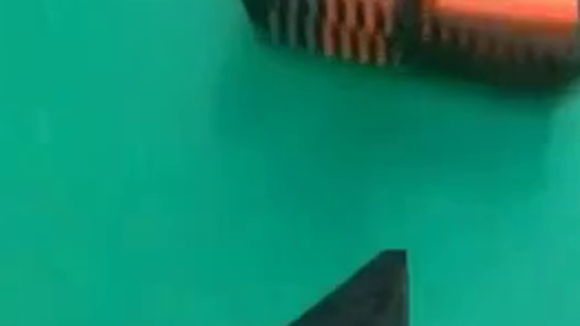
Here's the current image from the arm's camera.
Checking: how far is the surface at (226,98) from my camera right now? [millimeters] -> 273
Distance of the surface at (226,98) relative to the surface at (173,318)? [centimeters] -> 8.3
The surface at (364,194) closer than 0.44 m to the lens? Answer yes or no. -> Yes.
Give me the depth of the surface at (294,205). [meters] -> 0.252
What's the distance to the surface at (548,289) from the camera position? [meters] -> 0.237
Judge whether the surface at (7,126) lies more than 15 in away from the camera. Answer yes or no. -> No.
